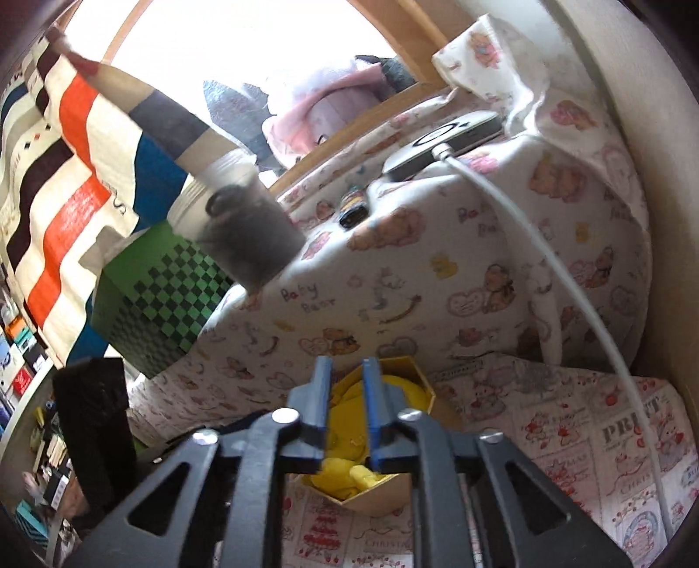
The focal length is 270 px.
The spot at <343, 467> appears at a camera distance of 0.146 m.
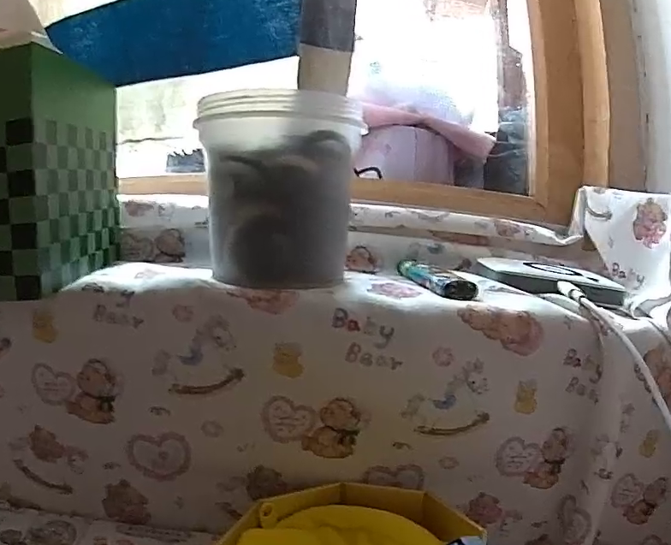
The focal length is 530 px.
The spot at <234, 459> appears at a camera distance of 0.266 m.
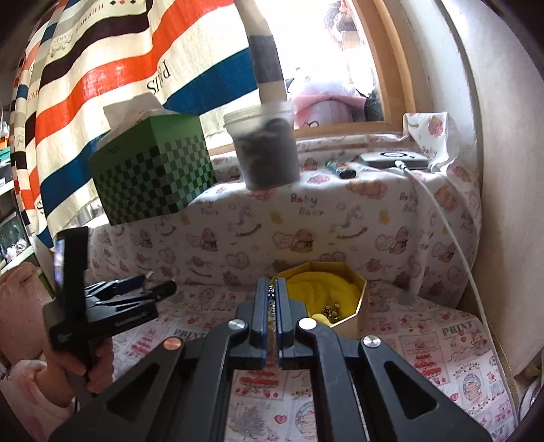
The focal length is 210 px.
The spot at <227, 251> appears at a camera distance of 0.290 m.
